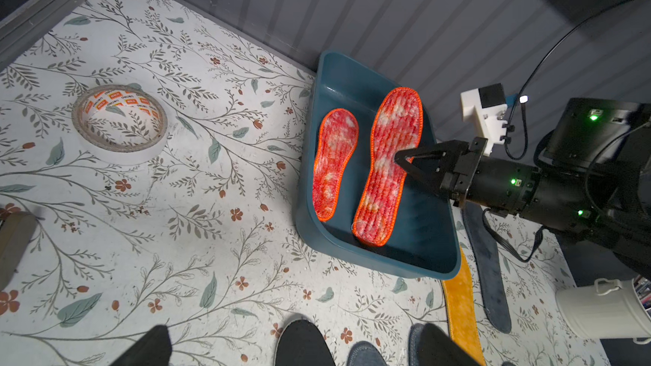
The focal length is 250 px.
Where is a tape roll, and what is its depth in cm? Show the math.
Position in the image: (119, 118)
Opposite edges: (120, 85), (120, 164)
Size in the image = 164 - 85 = 79 px
Real size ~ 9.4 cm
Distance from the camera = focal length * real size / size in the image = 250 * 9.4 / 79 = 29.7 cm
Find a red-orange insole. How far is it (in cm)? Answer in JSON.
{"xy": [336, 132], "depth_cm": 44.2}
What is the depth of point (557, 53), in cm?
45.8
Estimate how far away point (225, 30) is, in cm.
45.5
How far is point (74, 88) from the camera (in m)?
0.298
